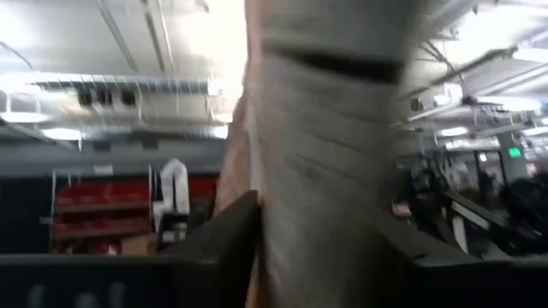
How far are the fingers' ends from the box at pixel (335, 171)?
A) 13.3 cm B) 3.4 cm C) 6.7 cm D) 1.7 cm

B

